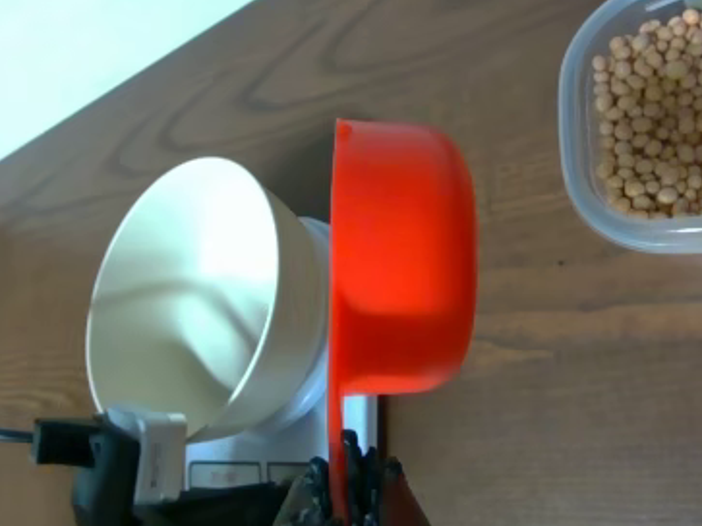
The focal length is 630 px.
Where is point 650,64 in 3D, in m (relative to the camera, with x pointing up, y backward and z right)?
(0.081, -0.266, 0.123)

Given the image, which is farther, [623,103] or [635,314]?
[635,314]

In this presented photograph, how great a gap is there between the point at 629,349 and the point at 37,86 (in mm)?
664

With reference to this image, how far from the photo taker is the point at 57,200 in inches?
27.86

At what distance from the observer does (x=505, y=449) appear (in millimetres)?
314

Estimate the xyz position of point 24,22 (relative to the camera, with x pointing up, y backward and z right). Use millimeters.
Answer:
(229, -595, -312)

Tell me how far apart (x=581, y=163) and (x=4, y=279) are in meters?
0.699

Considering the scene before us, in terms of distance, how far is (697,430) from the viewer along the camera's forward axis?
10.53 inches

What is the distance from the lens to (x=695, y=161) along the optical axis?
0.250 metres

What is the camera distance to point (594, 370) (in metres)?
0.300

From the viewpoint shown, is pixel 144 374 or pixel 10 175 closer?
pixel 144 374

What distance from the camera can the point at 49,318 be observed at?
2.106ft

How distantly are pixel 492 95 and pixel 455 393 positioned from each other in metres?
0.177

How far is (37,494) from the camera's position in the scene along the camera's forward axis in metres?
0.566

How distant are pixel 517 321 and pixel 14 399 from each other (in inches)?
21.78

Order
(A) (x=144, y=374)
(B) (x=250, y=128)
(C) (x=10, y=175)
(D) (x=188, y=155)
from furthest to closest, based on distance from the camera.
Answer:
(C) (x=10, y=175) > (D) (x=188, y=155) > (B) (x=250, y=128) > (A) (x=144, y=374)

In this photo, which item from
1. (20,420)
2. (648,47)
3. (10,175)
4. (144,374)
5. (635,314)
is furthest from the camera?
(10,175)

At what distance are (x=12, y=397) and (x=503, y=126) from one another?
57.1 cm

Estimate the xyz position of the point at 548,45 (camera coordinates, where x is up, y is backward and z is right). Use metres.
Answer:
(0.124, -0.368, 0.112)

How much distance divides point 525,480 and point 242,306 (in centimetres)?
20.1

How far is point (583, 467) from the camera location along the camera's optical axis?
0.290 meters

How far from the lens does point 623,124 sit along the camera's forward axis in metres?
0.266

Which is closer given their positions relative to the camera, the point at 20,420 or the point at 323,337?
the point at 323,337
